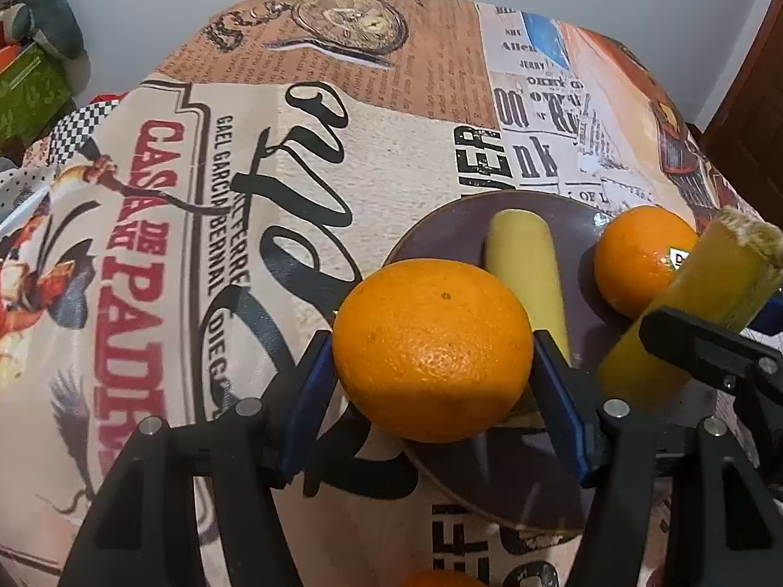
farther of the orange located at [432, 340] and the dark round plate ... dark round plate
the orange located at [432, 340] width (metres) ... 0.06
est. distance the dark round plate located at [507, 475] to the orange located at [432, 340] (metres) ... 0.08
